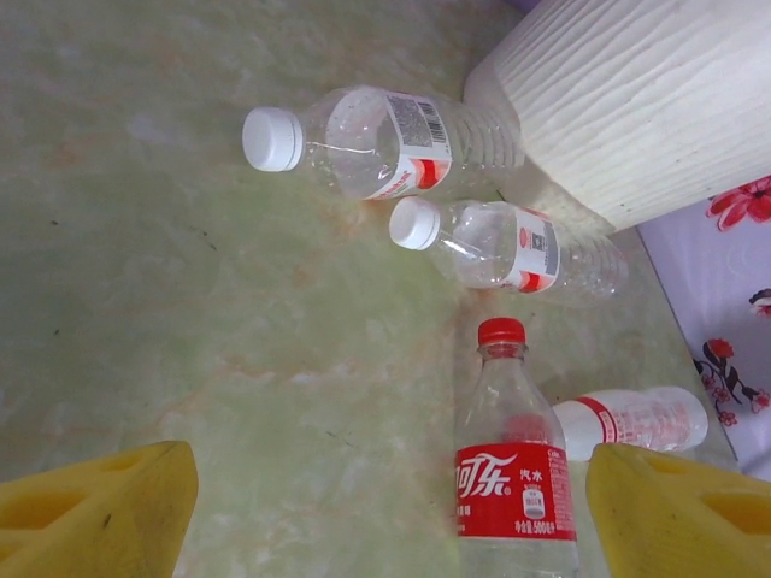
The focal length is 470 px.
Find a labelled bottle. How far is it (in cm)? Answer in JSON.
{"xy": [368, 141], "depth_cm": 26.3}
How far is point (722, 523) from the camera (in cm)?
6.1
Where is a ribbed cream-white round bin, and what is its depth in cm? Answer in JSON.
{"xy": [641, 99], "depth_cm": 33.5}
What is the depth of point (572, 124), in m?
0.372
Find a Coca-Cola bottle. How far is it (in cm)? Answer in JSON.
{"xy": [512, 481], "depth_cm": 23.9}
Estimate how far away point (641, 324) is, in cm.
54.8
